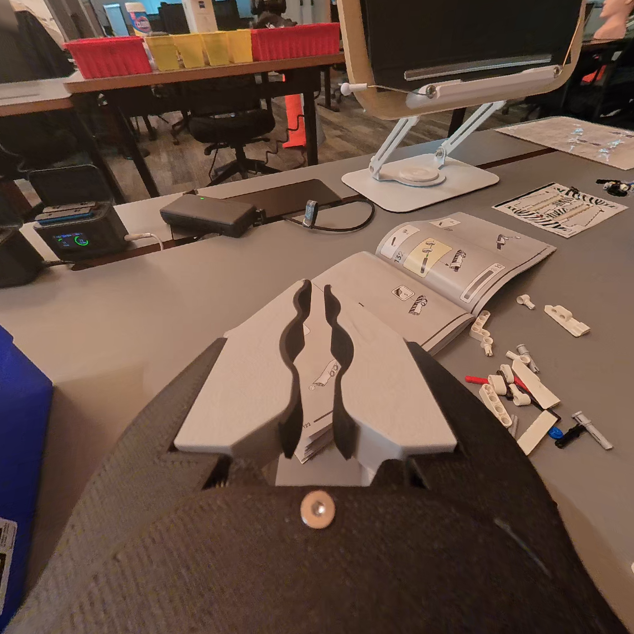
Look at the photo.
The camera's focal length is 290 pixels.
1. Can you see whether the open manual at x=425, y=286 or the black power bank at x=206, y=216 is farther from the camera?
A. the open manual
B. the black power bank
B
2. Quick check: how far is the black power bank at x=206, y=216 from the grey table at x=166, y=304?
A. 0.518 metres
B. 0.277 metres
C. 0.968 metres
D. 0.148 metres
D
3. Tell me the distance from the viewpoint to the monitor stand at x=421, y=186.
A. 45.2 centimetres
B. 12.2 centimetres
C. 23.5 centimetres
A
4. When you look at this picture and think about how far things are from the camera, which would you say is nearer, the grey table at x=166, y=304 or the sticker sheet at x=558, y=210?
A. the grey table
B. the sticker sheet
A
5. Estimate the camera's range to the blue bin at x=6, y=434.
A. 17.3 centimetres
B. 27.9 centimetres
A
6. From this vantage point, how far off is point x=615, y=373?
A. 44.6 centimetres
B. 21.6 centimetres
B
